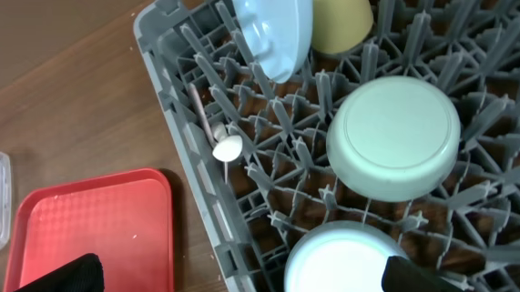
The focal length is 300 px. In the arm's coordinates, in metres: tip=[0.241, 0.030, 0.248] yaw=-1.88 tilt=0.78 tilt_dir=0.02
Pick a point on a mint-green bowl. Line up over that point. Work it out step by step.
Mint-green bowl: pixel (396, 135)
Spot straight below the gripper: (306, 259)
Gap right in the picture ≈ 0.083 m
Gap up in the picture ≈ 0.100 m
Picture right, in the arm's axes = (cos(yaw), sin(yaw)) = (cos(-1.88), sin(-1.88)) = (-0.304, -0.953)
Picture up, in the arm's axes = (-sin(yaw), cos(yaw)) = (0.953, -0.304)
Move = gap right × picture right + gap up × picture up = 0.083 × (-0.304, -0.953) + 0.100 × (0.953, -0.304) = (0.070, -0.109) m
Goal = tip + move = (0.241, 0.030) + (0.070, -0.109) = (0.311, -0.079) m
Distance to move = √(0.070² + (-0.109)²) = 0.130 m
Lined up already (within 0.02 m)? 0.130 ≥ 0.02, so no
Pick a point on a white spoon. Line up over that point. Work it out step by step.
White spoon: pixel (225, 146)
Spot straight below the gripper: (306, 259)
Gap right in the picture ≈ -0.070 m
Gap up in the picture ≈ 0.103 m
Picture right, in the arm's axes = (cos(yaw), sin(yaw)) = (cos(-1.88), sin(-1.88)) = (-0.304, -0.953)
Picture up, in the arm's axes = (-sin(yaw), cos(yaw)) = (0.953, -0.304)
Move = gap right × picture right + gap up × picture up = -0.070 × (-0.304, -0.953) + 0.103 × (0.953, -0.304) = (0.119, 0.035) m
Goal = tip + move = (0.241, 0.030) + (0.119, 0.035) = (0.360, 0.065) m
Distance to move = √(0.119² + 0.035²) = 0.124 m
Lined up already (within 0.02 m)? 0.124 ≥ 0.02, so no
